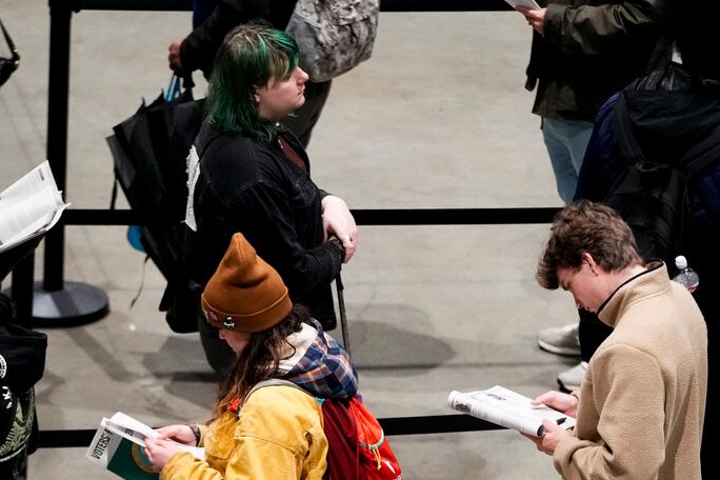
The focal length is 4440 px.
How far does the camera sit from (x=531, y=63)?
14.7 metres

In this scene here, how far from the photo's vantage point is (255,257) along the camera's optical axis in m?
9.31

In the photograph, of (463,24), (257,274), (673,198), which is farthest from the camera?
(463,24)

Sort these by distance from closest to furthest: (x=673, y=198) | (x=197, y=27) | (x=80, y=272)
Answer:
(x=673, y=198) → (x=197, y=27) → (x=80, y=272)

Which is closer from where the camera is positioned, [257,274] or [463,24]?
[257,274]

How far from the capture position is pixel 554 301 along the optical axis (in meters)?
16.8

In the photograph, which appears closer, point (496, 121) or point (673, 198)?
point (673, 198)

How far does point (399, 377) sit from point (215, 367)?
9.03 ft

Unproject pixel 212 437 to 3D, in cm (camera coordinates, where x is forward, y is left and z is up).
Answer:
(975, 33, -43)

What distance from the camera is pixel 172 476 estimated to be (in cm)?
963

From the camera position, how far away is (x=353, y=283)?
17.1 m

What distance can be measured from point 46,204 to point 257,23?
73cm

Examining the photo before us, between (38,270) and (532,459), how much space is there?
10.2 ft

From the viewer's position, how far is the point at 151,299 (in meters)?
16.7

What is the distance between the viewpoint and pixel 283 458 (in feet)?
30.9

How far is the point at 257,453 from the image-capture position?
938cm

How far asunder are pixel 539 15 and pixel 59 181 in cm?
246

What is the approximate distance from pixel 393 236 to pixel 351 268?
507mm

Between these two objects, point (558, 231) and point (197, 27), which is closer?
point (558, 231)

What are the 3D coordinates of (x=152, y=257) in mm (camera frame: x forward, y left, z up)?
(13163, 617, -51)

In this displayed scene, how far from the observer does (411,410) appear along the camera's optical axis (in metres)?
15.2

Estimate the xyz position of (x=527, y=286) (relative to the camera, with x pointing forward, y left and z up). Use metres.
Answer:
(17.01, -0.64, -0.18)

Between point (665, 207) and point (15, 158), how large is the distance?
7.91 m
